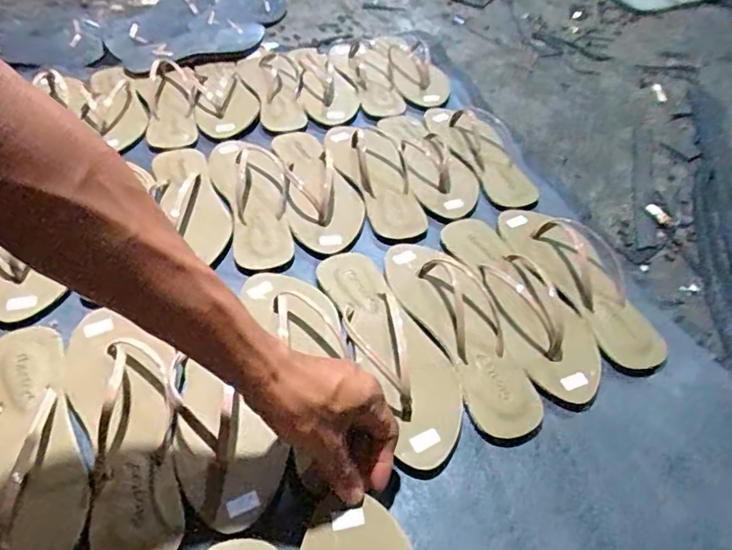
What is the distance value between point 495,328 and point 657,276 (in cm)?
23.7

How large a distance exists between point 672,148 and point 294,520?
2.446 feet

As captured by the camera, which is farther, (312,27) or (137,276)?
(312,27)

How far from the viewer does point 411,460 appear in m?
0.436

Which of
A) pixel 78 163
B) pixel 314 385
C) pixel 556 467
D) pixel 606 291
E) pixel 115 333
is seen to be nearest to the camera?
pixel 78 163

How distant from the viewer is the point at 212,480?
41.9 centimetres

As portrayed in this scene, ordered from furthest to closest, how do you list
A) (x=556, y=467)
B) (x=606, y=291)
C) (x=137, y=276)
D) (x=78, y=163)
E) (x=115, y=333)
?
1. (x=606, y=291)
2. (x=115, y=333)
3. (x=556, y=467)
4. (x=137, y=276)
5. (x=78, y=163)

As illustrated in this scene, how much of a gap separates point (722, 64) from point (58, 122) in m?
1.101

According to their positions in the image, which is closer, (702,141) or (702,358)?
(702,358)

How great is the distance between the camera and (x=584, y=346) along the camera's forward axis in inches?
20.63

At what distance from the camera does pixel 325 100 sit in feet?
2.702

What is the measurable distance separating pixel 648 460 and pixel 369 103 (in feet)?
2.056

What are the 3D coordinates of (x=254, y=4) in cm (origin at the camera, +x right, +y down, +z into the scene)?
(-21.8, -52.8, 102.6)

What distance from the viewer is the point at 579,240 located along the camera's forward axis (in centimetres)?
60.5

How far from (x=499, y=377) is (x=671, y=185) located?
444mm

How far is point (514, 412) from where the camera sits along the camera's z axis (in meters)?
0.473

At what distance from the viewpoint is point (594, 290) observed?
575mm

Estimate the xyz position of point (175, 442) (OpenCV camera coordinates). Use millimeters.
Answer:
(-158, 139, 436)

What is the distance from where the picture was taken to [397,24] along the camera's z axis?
1.028m

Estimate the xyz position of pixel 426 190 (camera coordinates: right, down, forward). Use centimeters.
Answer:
(7.7, -10.9, 67.6)

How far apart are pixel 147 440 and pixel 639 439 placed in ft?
1.411

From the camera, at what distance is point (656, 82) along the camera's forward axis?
901 mm

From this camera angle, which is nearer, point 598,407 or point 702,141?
point 598,407
